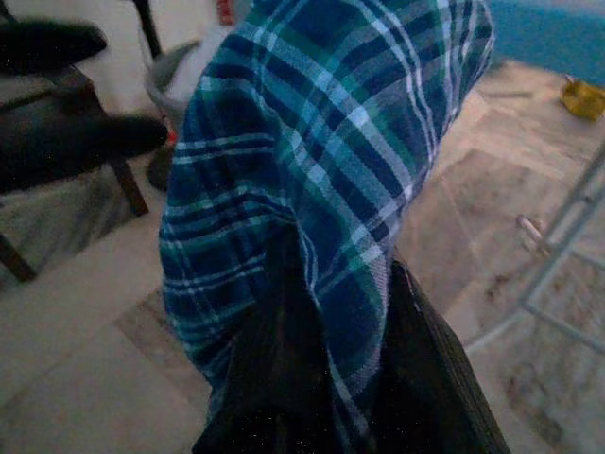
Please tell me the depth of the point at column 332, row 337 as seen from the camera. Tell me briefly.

Maybe 60 mm.

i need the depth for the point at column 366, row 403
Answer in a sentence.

The point at column 366, row 403 sits about 59 mm away.

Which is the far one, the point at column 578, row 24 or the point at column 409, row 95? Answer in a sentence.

It's the point at column 578, row 24.

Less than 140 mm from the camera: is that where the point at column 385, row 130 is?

Yes.

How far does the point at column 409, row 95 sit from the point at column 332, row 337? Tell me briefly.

About 44 mm.

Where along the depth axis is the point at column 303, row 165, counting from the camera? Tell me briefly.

Somewhere near 68 mm.

